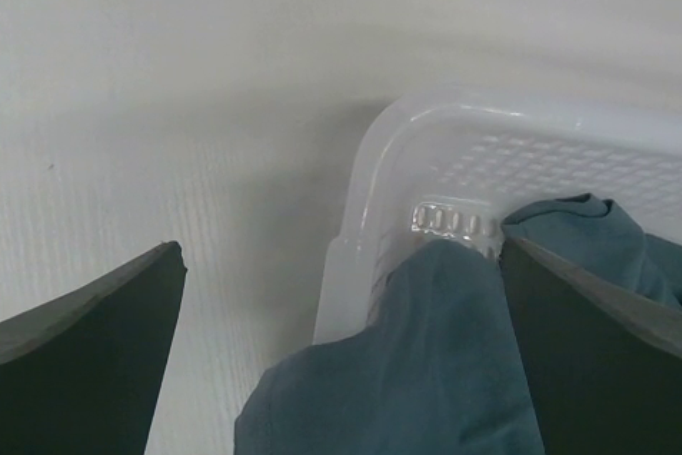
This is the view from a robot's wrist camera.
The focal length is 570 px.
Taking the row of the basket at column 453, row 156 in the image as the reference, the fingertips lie below it.
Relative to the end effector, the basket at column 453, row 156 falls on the right.
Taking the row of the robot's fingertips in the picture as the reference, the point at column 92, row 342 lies below it.
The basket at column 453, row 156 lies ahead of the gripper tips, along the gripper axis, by 8.2 centimeters.
